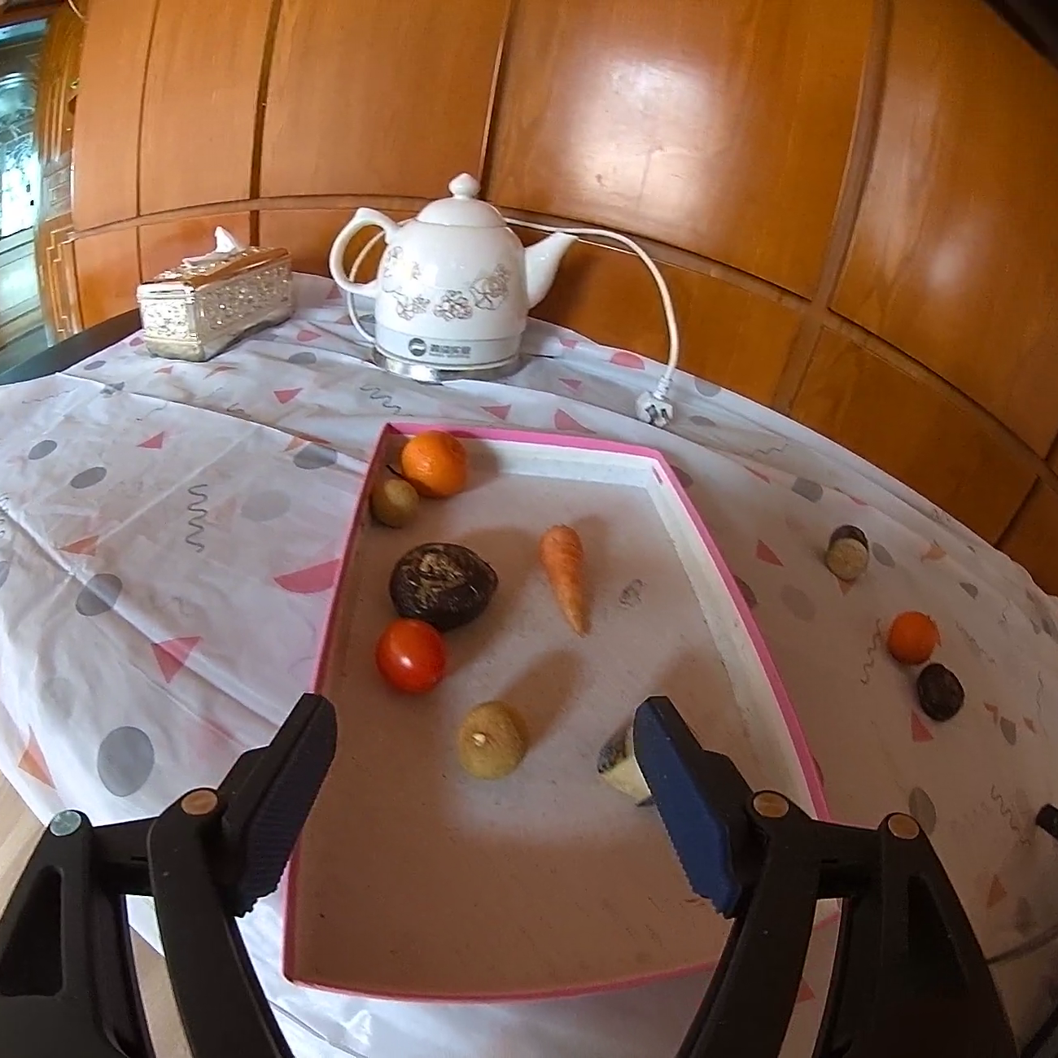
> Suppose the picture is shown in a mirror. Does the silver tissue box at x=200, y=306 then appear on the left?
no
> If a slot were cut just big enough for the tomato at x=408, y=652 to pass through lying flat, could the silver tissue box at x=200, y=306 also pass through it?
no
